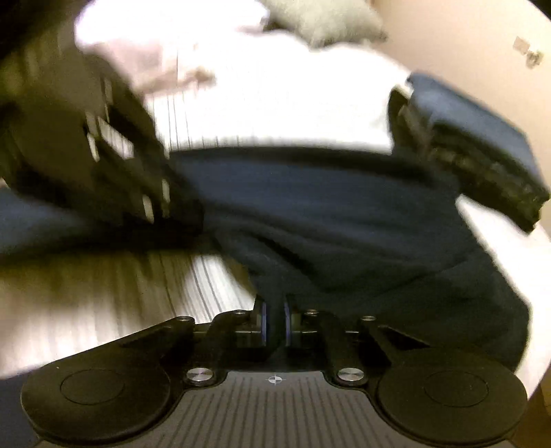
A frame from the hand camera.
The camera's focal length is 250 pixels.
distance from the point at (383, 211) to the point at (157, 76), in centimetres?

Just about 39.7 centimetres.

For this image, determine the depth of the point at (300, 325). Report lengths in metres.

The depth is 0.095 metres.

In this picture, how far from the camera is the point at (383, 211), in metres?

Estimated at 0.242 metres.

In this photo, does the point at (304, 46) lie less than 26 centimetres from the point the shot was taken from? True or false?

False

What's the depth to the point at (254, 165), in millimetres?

I'd estimate 265 millimetres.

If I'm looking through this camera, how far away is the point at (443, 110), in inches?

The camera is 12.4 inches from the point at (443, 110).

